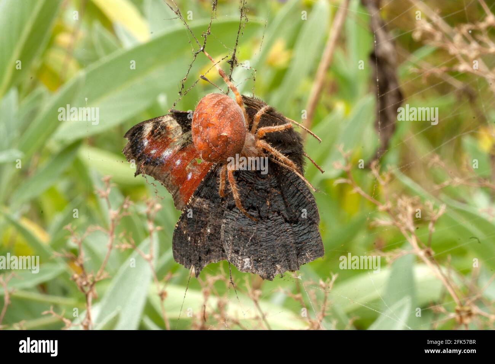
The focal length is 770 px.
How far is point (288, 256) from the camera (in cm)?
13.1
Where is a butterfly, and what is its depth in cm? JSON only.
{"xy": [243, 209], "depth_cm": 13.5}
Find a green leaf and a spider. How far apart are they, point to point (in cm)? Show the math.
Green leaf: pixel (134, 83), depth ≈ 18.9 cm
Spider: pixel (235, 135), depth ≈ 12.4 cm
Offset in the image plane ≈ 3.1 cm
Depth offset = 18.9 - 12.4 = 6.5 cm
Straight-line distance = √(offset in the image plane² + depth offset²) = √(3.1² + 6.5²) = 7.2 cm
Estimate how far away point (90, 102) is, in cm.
18.7
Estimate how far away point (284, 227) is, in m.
0.133
